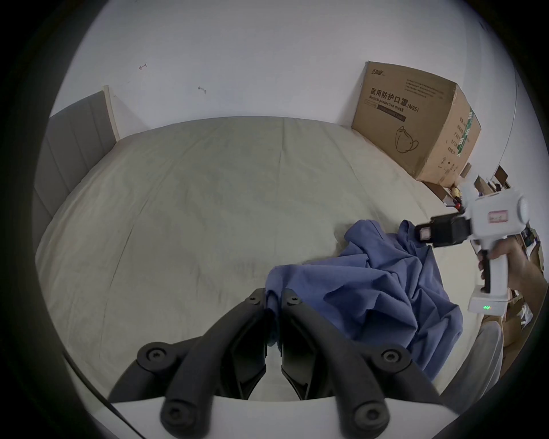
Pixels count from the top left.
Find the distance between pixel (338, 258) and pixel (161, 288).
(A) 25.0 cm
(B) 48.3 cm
A
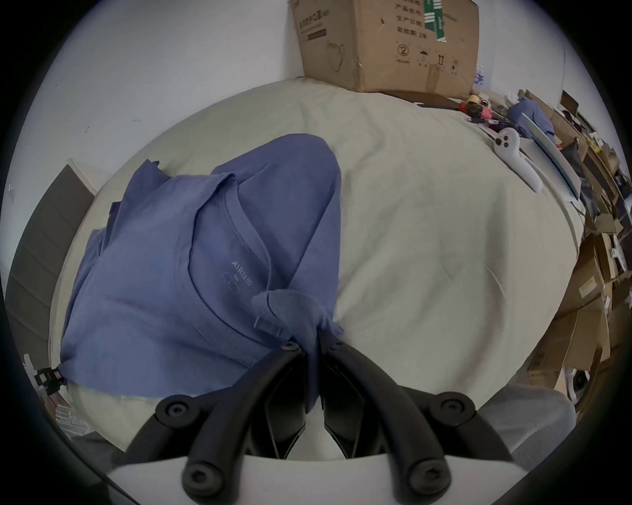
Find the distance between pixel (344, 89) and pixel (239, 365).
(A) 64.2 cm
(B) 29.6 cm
A
